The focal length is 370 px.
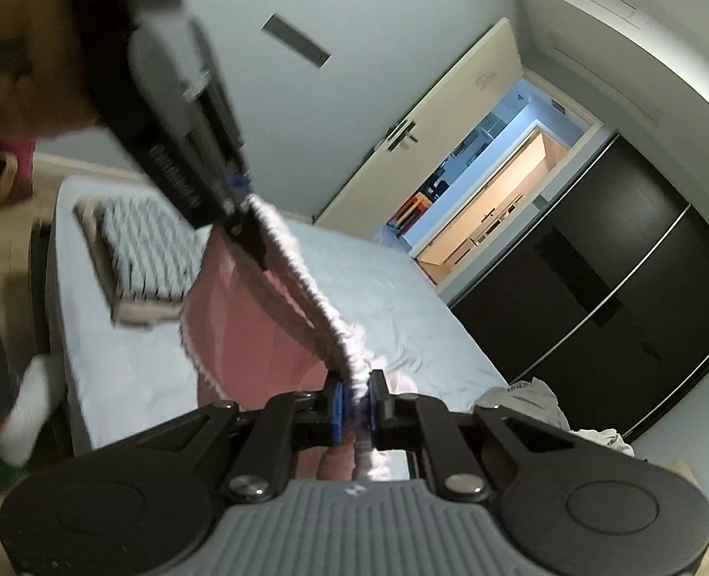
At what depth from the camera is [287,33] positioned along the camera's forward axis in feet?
4.805

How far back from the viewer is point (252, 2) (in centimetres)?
124.1

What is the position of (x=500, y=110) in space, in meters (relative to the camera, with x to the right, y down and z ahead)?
(1.607, -1.973, 3.509)

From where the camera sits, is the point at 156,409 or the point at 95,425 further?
the point at 156,409

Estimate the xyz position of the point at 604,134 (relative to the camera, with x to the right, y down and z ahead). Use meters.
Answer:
(1.895, -1.174, 2.145)

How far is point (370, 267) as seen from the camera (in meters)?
1.598

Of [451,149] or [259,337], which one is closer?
[259,337]

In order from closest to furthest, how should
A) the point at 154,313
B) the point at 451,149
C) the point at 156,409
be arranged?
the point at 156,409
the point at 154,313
the point at 451,149

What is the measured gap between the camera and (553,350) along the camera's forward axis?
240.4 centimetres

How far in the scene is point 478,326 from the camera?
274.3 centimetres

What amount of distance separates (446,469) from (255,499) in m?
0.035

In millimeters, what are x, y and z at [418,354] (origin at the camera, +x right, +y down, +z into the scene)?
(229, 237, 1291)

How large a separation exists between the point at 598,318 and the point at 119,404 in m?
2.754

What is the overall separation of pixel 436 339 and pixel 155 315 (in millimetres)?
1165

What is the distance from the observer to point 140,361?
1.790 ft

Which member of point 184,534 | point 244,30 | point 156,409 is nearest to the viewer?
point 184,534

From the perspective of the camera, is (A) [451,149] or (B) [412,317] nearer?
(B) [412,317]

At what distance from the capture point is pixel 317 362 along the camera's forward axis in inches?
5.65

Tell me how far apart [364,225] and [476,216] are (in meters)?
1.921

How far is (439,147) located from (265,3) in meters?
1.794

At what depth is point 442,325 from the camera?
5.557ft

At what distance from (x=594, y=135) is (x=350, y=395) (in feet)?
9.882

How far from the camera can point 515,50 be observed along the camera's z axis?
217.6 centimetres
